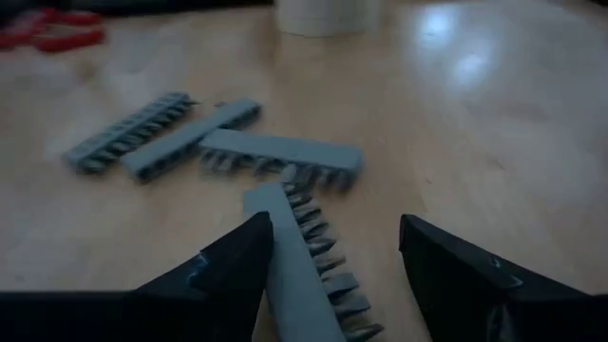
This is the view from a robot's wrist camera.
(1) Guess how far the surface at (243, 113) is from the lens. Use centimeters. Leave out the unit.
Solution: 17.5
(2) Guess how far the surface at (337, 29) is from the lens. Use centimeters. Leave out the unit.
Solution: 27.4
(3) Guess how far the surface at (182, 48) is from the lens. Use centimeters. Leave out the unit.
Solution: 28.3
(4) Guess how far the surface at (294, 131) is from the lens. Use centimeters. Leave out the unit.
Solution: 17.1
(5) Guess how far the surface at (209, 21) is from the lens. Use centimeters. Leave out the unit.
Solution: 34.3
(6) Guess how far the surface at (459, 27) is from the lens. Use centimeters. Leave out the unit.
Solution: 26.7
